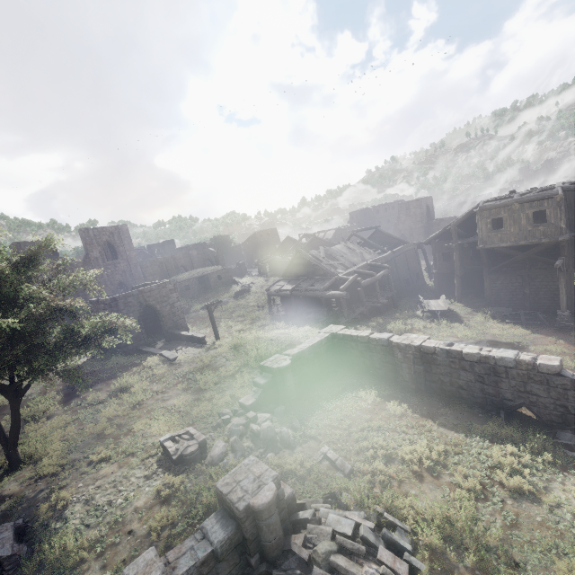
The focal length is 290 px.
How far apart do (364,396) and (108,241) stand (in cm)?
4167

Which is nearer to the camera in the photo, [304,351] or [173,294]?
[304,351]

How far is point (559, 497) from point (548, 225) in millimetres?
18174

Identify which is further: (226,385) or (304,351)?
(226,385)

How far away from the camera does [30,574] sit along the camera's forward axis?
7570 mm

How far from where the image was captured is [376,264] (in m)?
28.9

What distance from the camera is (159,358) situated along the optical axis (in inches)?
804

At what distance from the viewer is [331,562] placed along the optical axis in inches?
258

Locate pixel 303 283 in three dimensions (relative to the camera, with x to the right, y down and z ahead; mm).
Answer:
(1618, -416, 29578)

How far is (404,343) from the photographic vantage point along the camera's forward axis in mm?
13820

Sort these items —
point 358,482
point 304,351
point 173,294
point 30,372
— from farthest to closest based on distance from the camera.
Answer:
point 173,294
point 304,351
point 30,372
point 358,482

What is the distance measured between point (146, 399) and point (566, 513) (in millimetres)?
17629

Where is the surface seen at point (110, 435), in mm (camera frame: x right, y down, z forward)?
(-8298, 6912, 13445)

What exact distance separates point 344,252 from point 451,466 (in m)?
24.3

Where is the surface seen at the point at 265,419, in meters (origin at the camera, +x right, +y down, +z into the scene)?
(-0.93, 5.57, 12.17)

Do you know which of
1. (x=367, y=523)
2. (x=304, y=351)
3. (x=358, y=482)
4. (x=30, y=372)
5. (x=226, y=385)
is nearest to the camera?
(x=367, y=523)

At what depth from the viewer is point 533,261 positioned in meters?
22.1

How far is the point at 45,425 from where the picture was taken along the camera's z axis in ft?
48.5

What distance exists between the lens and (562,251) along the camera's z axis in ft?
65.0

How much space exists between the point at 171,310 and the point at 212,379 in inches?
433

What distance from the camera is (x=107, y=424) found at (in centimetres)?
1396

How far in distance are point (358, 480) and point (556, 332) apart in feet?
58.8

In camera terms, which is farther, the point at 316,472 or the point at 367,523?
the point at 316,472
